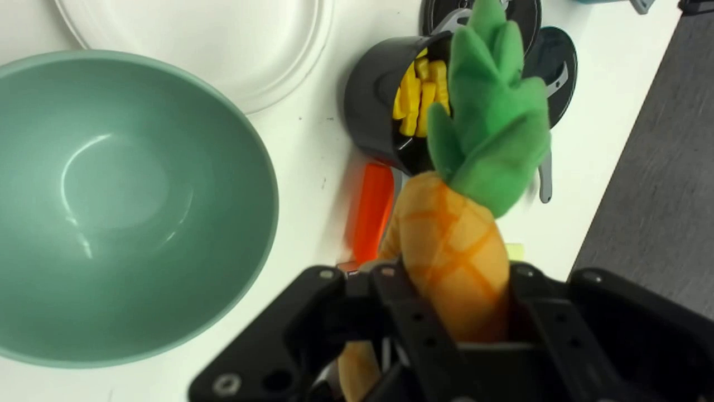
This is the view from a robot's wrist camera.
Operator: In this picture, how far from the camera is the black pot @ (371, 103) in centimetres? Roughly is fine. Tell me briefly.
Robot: The camera is 31 cm from the black pot @ (371, 103).
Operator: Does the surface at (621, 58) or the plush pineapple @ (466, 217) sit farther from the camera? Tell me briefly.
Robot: Looks like the surface at (621, 58).
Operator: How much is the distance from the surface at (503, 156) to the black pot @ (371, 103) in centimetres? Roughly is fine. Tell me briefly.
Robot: Around 19 cm, point to point.
